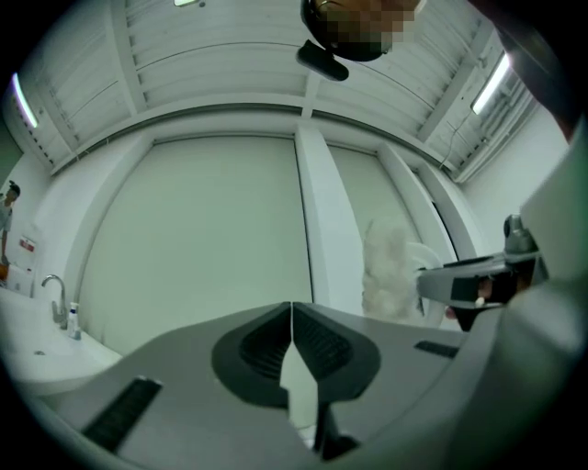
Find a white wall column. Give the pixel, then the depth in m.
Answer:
[323, 230], 0.636 m

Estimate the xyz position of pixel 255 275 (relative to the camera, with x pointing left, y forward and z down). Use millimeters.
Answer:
(182, 658, 200)

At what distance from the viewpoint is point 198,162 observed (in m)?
0.966

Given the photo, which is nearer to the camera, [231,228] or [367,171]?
[231,228]

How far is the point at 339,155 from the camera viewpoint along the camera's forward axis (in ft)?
4.103

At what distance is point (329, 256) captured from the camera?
1.891 feet

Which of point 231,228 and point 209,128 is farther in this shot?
point 209,128

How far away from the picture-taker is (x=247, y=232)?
2.484 feet

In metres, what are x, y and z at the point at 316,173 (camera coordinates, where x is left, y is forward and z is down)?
(-0.150, 0.829, -0.396)

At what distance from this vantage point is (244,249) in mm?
712

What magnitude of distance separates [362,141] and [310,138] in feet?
2.376

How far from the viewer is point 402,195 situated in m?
1.048

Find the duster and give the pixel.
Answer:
(390, 268)

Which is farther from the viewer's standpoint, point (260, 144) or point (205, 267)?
point (260, 144)

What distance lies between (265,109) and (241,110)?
0.850ft

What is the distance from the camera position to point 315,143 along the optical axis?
1.019m

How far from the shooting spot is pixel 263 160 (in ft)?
3.475

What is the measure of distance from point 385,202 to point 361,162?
1.744 ft

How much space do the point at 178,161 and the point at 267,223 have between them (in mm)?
1072
